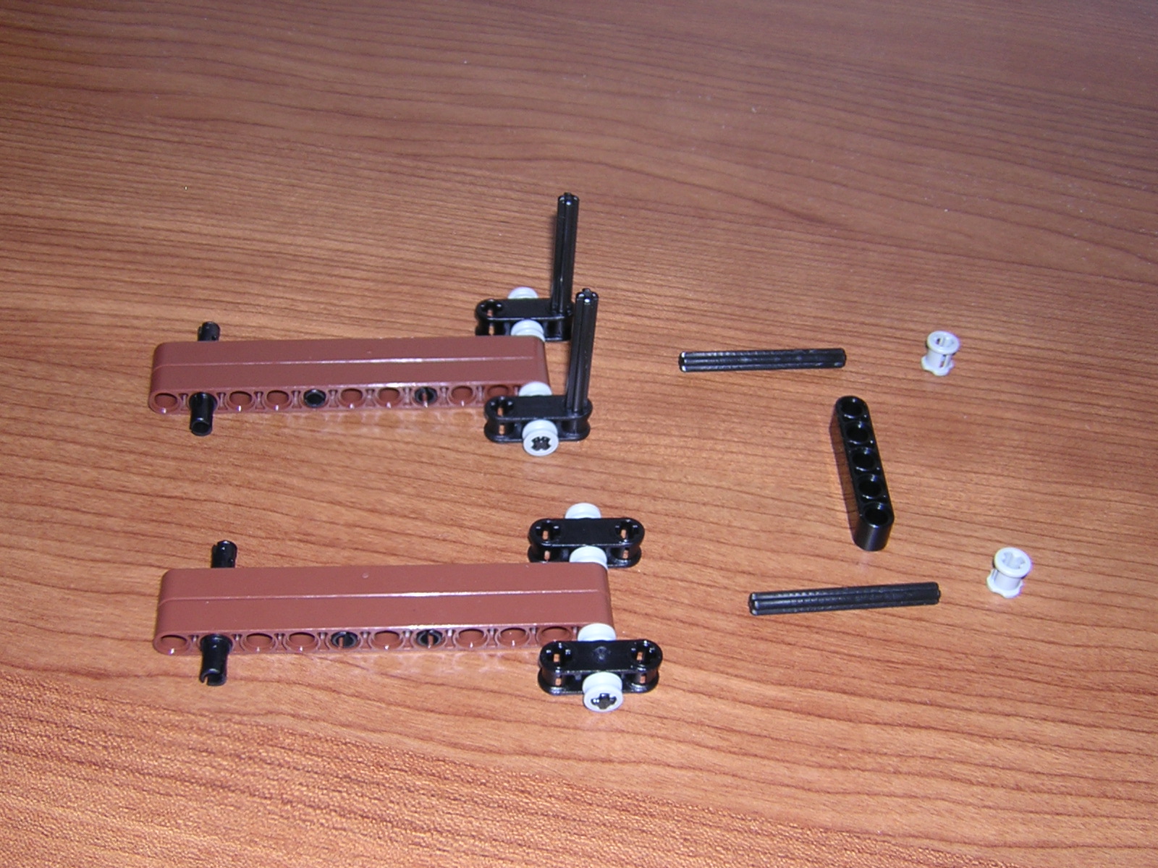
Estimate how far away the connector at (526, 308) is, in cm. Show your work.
Edges: (564, 193), (555, 341)
Physical span ≈ 3.4 cm
Span in pixels = √((564 − 555)² + (341 − 193)²) = 148 px
Focal length ≈ 1570 px
Depth = focal length × physical span / span in pixels = 1570 × 3.4 / 148 = 36.1 cm
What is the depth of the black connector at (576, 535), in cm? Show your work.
Edges: (528, 540), (642, 540)
Physical span ≈ 2.3 cm
Span in pixels = 642 − 528 = 114 px
Depth = focal length × physical span / span in pixels = 1570 × 2.3 / 114 = 31.7 cm
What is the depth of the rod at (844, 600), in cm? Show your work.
Edges: (748, 604), (940, 592)
Physical span ≈ 3.9 cm
Span in pixels = √((940 − 748)² + (604 − 592)²) = 192 px
Depth = focal length × physical span / span in pixels = 1570 × 3.9 / 192 = 31.9 cm
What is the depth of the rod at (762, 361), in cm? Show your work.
Edges: (678, 361), (846, 357)
Physical span ≈ 3.9 cm
Span in pixels = √((846 − 678)² + (361 − 357)²) = 168 px
Depth = focal length × physical span / span in pixels = 1570 × 3.9 / 168 = 36.4 cm
